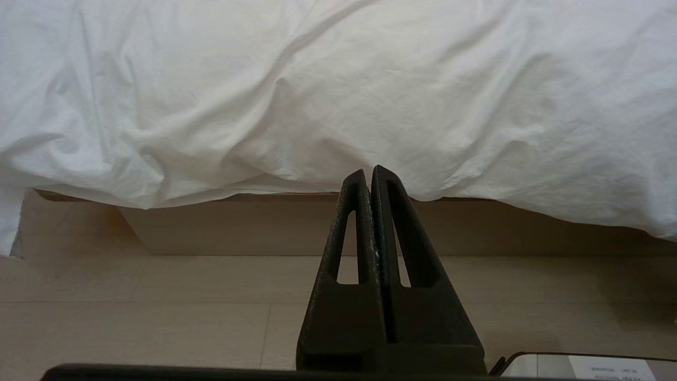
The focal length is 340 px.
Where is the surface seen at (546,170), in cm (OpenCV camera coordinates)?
(27.7, -3.3, 46.1)

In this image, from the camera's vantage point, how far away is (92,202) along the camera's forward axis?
40.14 inches

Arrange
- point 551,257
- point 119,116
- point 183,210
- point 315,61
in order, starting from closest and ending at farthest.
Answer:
point 315,61, point 119,116, point 183,210, point 551,257

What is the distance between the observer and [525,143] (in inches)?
17.65

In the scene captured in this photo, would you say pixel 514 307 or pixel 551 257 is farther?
pixel 551 257

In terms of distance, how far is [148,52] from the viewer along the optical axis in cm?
43.6

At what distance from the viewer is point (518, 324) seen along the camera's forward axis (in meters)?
0.76

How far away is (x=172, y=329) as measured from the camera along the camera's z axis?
754mm

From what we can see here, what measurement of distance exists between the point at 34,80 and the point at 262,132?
0.30 metres

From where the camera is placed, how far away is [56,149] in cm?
45.8

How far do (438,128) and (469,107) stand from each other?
0.05 metres

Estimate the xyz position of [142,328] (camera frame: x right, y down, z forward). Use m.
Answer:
(-0.433, 0.293, 0.757)

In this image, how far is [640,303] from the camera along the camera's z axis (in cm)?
79.1

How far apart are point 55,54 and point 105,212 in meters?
0.67

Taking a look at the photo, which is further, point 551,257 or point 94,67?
point 551,257

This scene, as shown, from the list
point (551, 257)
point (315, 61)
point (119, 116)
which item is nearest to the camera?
point (315, 61)

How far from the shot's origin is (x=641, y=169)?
1.481 ft

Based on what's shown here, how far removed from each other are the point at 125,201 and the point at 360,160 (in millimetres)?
356

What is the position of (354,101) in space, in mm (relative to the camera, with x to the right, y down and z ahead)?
(19, -114, 424)

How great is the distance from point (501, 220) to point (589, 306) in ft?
0.94

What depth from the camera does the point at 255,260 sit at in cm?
87.8

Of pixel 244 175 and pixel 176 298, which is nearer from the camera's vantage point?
pixel 244 175

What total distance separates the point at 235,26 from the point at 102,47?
0.569 ft
